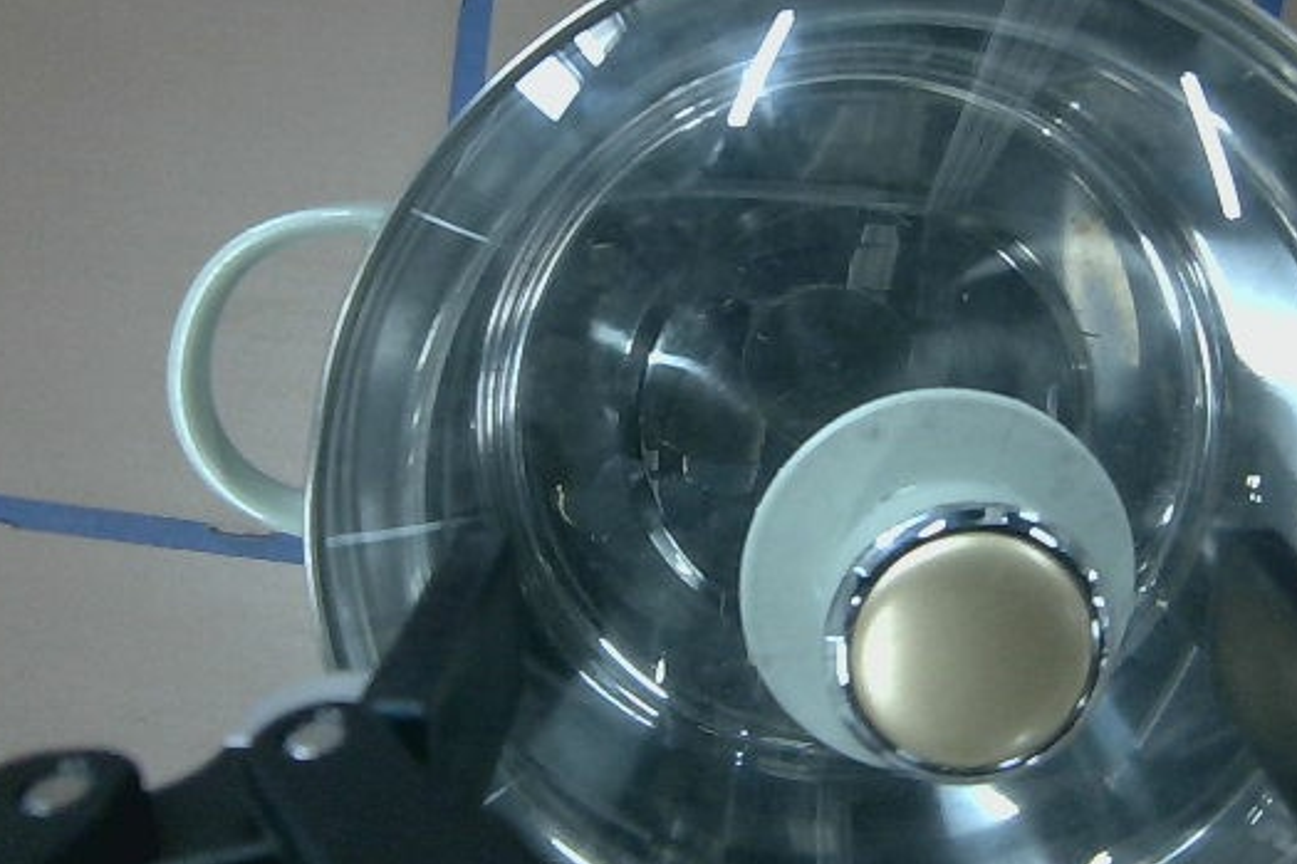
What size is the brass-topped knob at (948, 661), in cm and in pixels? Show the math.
Actual size ~ 3.8 cm
Edge pixels: (854, 705), (1088, 597)
Size in the image = sqrt((1088 - 854)**2 + (705 - 597)**2) = 258 px
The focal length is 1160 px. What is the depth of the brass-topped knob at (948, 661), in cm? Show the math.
Distance from the camera = focal length * actual size / size in the image = 1160 * 3.8 / 258 = 17.1 cm
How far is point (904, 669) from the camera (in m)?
0.172
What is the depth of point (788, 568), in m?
0.191
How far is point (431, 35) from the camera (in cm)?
35.3
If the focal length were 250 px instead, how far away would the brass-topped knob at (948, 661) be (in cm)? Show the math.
Distance from the camera = focal length * actual size / size in the image = 250 * 3.8 / 258 = 3.7 cm
